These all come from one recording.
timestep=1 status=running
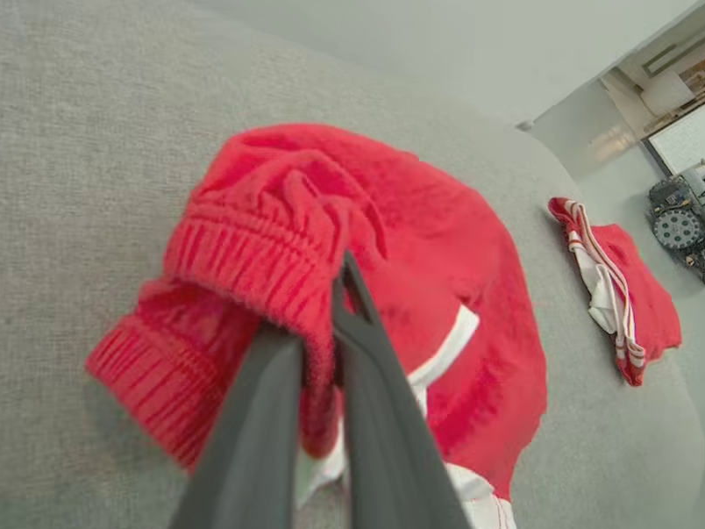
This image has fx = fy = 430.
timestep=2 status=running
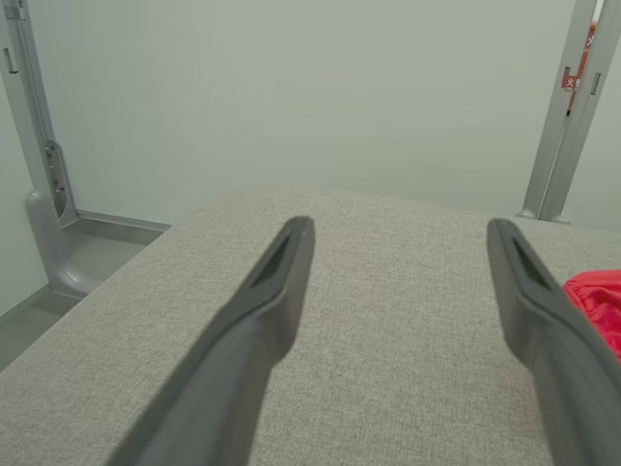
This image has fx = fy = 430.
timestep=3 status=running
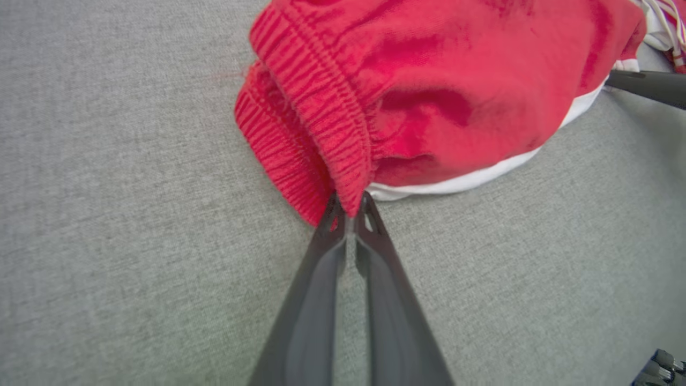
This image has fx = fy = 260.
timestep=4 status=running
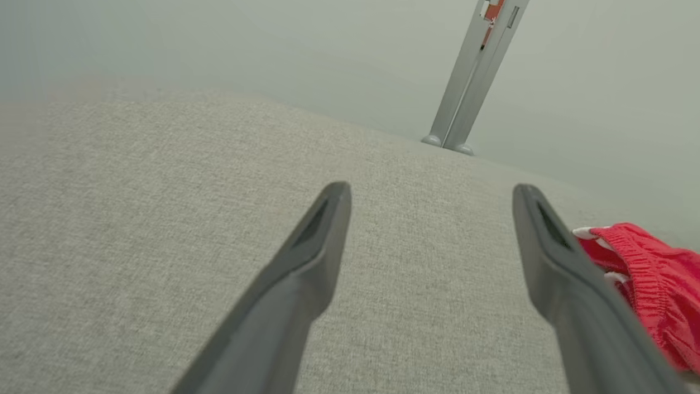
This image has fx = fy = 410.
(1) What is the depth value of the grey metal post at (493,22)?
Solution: 62.2 centimetres
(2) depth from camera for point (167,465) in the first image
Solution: 14.8 centimetres
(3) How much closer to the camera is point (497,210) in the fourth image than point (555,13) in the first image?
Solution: 44.2 centimetres
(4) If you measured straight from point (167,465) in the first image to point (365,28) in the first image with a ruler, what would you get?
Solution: 71.4 centimetres
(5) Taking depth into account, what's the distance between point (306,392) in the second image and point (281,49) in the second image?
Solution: 65.1 centimetres
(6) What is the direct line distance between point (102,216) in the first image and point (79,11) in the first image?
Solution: 13.6 centimetres
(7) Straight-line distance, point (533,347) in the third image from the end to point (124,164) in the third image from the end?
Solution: 102.6 centimetres
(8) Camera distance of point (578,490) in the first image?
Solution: 31.3 centimetres
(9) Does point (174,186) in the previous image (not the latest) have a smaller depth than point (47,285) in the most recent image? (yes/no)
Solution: Yes
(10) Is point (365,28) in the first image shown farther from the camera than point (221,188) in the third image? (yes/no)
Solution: Yes
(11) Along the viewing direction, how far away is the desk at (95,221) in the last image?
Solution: 25.7 centimetres
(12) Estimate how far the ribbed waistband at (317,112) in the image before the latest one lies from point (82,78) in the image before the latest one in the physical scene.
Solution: 11.8 centimetres
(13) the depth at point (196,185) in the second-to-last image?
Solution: 10.6 centimetres
